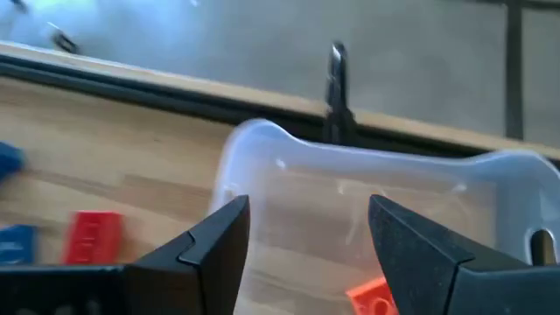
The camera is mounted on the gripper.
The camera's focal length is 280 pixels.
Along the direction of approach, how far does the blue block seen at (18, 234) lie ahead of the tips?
10.3 cm
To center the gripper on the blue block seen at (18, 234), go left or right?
left
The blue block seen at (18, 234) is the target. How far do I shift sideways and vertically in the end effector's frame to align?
23.8 cm to the left, then 8.8 cm down
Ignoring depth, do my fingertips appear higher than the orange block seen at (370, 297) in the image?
yes
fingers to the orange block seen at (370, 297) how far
15.3 cm
